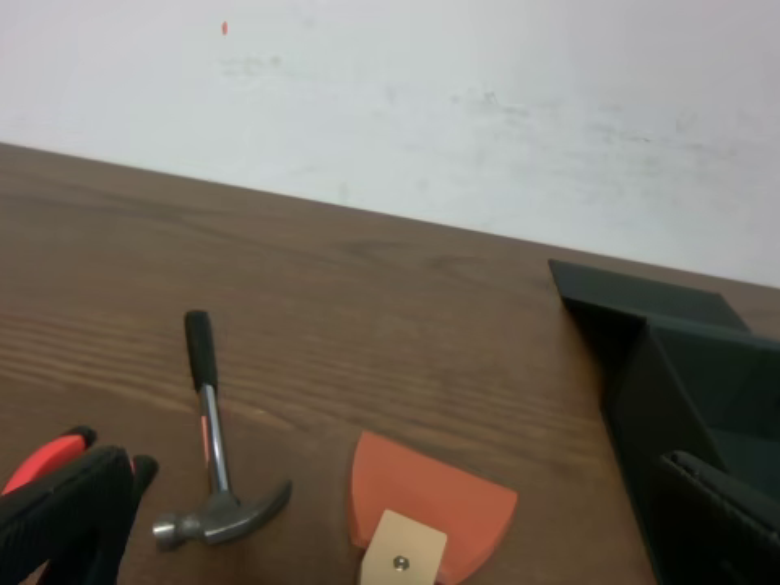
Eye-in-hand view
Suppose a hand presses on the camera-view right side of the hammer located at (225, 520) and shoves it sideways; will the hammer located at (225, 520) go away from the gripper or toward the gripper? away from the gripper
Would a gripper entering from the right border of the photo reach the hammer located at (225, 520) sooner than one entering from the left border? no
